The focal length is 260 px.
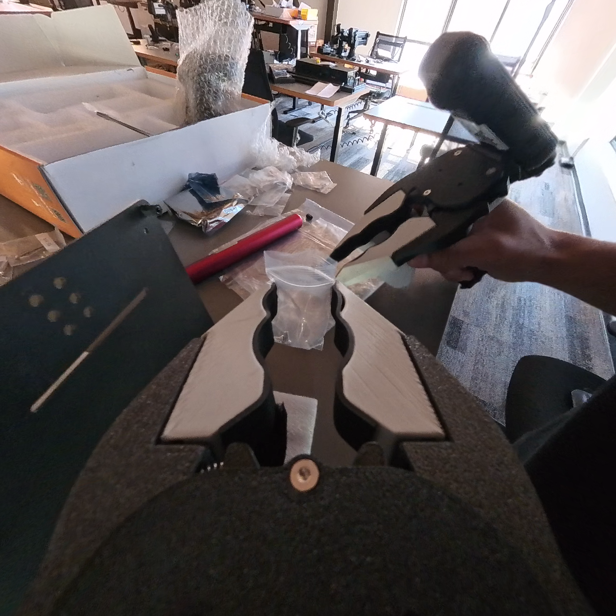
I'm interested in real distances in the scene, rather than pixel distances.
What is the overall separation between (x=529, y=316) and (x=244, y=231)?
85.35 inches

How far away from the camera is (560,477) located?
0.190 meters

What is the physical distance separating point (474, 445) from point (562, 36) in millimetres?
6468

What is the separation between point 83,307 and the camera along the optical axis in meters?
0.110

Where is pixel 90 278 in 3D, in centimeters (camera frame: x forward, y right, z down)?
(11.2, -9.4, -1.3)

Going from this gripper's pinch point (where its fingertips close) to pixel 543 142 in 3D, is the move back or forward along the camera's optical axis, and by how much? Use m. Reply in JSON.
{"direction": "forward", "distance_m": 0.025}

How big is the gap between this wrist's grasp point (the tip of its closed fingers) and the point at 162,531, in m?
0.123

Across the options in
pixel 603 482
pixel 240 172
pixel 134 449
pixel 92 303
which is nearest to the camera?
pixel 134 449

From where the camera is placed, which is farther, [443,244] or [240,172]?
[240,172]

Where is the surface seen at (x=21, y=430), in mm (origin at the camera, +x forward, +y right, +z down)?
(91, -101, 43)

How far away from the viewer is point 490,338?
1621 millimetres

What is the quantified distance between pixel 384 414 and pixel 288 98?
17.988ft

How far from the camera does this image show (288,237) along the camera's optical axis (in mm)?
329

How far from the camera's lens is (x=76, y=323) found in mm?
107

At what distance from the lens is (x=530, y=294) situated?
1923 mm

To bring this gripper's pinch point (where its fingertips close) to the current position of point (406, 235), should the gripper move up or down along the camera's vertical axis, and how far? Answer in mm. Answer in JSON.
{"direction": "up", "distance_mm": 44}

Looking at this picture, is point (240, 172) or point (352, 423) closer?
point (352, 423)

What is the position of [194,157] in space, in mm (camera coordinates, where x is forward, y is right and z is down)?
(339, -149, -198)

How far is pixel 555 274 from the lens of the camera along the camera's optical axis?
9.02 inches

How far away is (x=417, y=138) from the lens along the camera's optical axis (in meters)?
3.529

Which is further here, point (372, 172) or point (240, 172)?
point (372, 172)

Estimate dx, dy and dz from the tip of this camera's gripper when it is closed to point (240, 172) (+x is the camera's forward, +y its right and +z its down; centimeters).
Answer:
(27.1, -11.1, -20.8)

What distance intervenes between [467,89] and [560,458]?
10.47 inches

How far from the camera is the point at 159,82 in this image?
478 mm

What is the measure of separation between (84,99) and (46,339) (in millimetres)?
537

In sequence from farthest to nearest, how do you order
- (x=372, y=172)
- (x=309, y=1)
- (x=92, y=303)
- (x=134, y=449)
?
(x=309, y=1) → (x=372, y=172) → (x=92, y=303) → (x=134, y=449)

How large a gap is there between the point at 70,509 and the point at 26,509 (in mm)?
79
